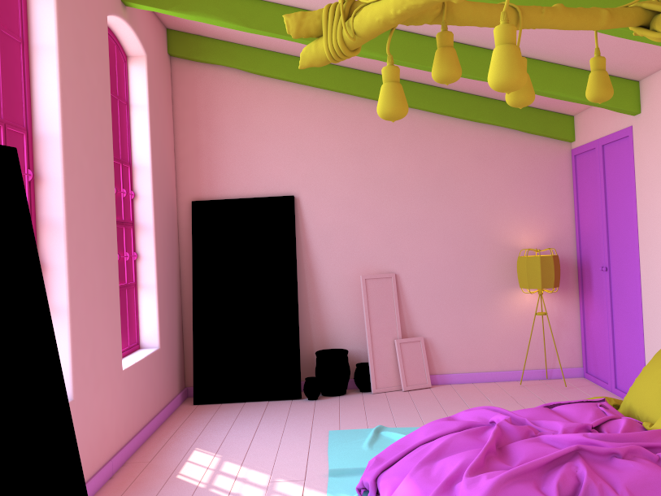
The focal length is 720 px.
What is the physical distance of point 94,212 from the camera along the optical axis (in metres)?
5.35

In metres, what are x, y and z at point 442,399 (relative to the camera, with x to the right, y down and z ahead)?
(1.15, 1.55, 7.38)

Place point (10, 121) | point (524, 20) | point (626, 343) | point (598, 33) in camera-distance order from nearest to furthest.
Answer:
point (524, 20) → point (10, 121) → point (598, 33) → point (626, 343)

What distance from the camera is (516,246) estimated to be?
8.12 meters

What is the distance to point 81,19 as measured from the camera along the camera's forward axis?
524 centimetres

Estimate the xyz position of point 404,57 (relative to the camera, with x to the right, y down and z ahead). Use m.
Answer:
(0.65, -1.66, 6.25)

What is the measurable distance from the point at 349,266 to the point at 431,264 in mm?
927

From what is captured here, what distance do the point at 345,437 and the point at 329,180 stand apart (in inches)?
122

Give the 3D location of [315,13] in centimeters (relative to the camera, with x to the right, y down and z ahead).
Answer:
(-5, -80, 243)

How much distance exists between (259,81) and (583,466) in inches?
225

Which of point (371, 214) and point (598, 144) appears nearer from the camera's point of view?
point (598, 144)

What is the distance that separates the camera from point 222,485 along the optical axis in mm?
5071

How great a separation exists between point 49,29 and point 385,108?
11.1ft

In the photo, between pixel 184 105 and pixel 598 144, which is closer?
pixel 598 144

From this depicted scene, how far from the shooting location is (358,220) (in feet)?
26.7

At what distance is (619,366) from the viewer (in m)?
7.11

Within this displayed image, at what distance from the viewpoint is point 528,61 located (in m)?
6.24

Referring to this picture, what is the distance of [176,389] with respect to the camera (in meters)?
7.74

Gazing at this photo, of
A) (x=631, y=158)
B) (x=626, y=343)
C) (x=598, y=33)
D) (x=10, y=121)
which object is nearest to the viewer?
(x=10, y=121)

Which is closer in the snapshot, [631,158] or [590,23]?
[590,23]

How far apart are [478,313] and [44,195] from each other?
5.00 meters

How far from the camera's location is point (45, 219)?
4.79 meters

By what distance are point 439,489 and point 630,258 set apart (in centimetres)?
376
